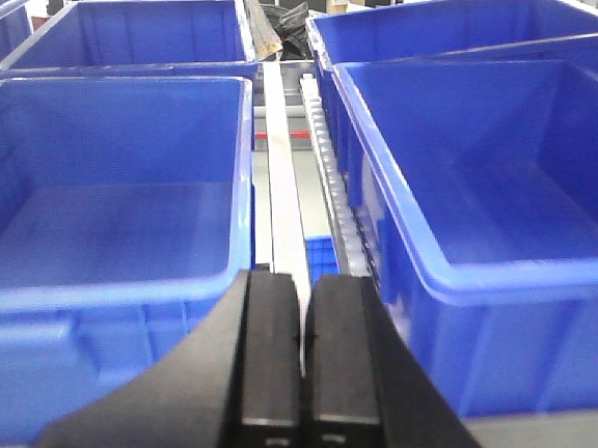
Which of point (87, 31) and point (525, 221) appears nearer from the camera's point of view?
point (525, 221)

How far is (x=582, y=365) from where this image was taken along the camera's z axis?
1.317 feet

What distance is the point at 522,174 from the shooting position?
2.527ft

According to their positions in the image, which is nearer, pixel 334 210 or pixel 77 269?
pixel 77 269

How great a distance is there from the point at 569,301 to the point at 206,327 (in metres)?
0.329

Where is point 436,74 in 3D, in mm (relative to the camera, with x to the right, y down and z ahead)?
(196, -214, 724)

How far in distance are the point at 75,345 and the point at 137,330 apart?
0.038 metres

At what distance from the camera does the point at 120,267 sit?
0.583 meters

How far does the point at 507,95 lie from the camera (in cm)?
74.2

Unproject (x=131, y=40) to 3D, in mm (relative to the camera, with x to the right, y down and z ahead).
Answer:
(-342, -374, 1024)

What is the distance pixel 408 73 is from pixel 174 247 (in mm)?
405

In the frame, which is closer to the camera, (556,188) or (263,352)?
(263,352)

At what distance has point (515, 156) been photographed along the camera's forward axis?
0.790m

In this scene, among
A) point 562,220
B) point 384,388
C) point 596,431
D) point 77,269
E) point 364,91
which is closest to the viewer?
point 384,388

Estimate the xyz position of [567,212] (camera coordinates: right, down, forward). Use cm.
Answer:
(35.7, -1.7, 69.3)

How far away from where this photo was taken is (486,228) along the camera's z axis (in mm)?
670

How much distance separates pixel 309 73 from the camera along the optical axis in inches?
45.96

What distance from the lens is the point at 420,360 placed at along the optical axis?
411mm

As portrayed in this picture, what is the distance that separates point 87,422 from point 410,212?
0.350 m

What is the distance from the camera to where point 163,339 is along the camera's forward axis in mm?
341

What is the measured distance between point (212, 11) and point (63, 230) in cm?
59.8

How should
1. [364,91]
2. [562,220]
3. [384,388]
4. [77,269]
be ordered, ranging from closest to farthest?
[384,388] → [77,269] → [562,220] → [364,91]

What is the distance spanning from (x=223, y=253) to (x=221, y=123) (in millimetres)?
189
